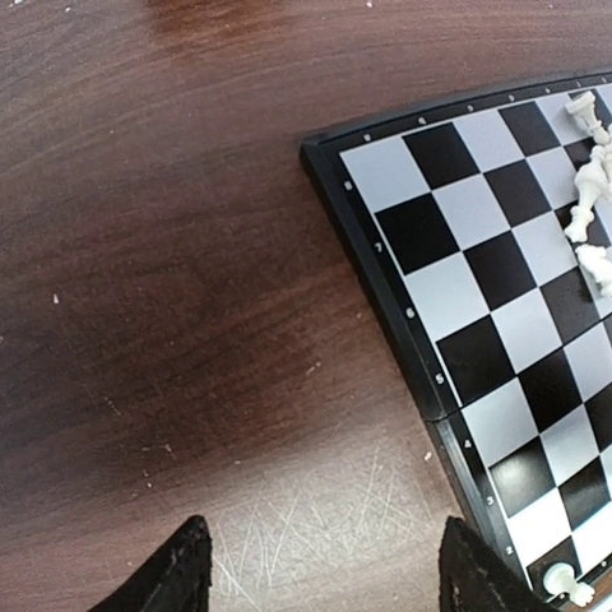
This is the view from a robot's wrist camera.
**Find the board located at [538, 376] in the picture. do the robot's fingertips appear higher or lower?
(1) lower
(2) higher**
1

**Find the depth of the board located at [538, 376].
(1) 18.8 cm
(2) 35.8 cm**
1

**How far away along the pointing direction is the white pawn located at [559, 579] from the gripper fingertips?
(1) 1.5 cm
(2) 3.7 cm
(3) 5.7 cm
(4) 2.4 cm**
2

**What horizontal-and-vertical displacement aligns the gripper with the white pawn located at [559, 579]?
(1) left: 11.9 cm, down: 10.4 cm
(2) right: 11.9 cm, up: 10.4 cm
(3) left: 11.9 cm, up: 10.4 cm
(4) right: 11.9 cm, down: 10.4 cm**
4

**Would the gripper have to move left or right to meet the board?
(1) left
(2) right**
2

